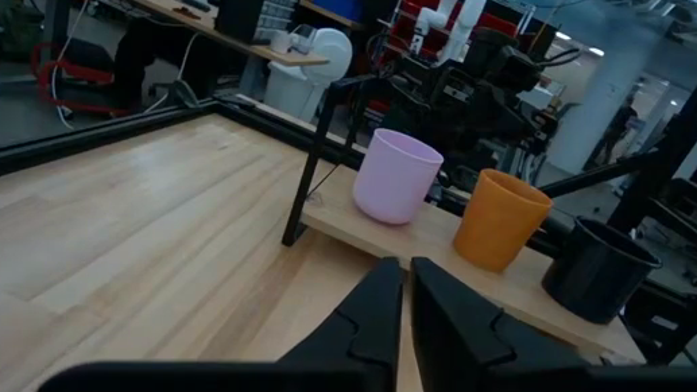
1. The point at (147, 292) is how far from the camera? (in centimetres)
The point at (147, 292) has a depth from the camera of 34.4 centimetres.
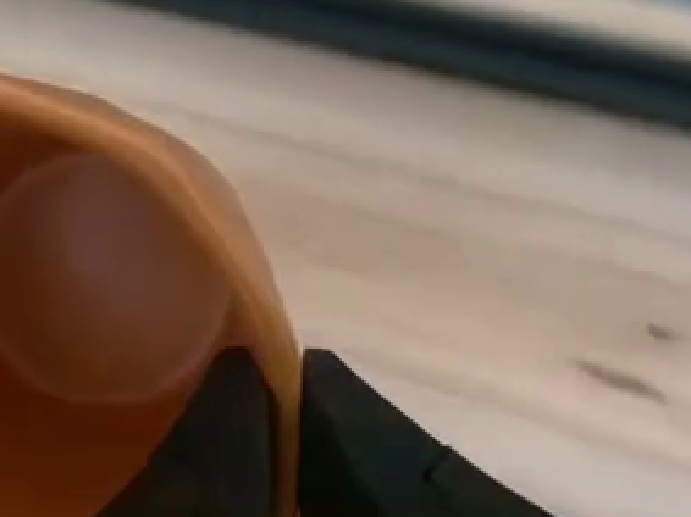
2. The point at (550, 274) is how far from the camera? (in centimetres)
The point at (550, 274) has a depth from the camera of 28.6 centimetres.
